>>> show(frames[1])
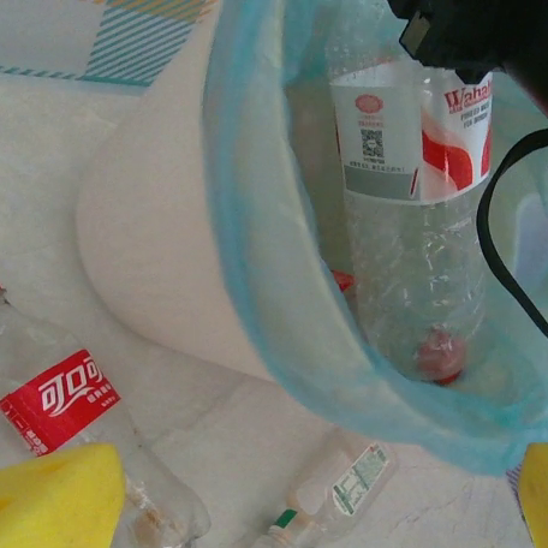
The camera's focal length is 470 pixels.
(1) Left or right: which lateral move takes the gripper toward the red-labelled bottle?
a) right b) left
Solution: b
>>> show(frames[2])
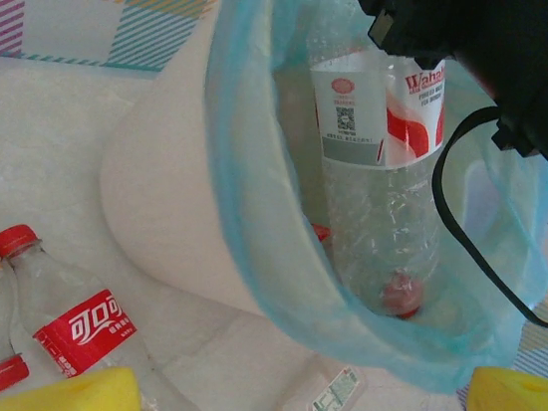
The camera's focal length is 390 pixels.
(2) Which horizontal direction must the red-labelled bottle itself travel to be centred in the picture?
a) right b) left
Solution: a
